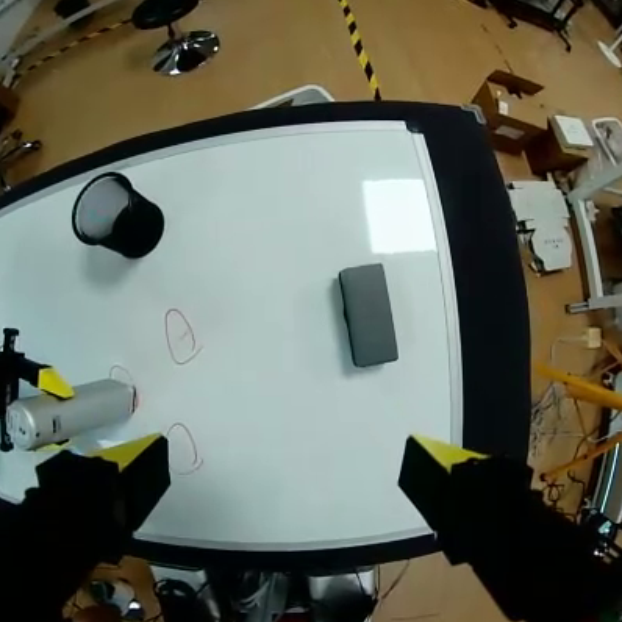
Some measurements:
With x set to the eraser's center column, would img[:, x:] contain the probe's center?
no
Moving rightward in the image from the probe, is the gripper heading toward or away from the eraser?
toward
Which of the eraser or the probe has the larger y coordinate if y increases upward in the image?
the eraser
Sorting by position in the frame with the highest in the image listed first, which of the probe or the eraser comes first?
the eraser
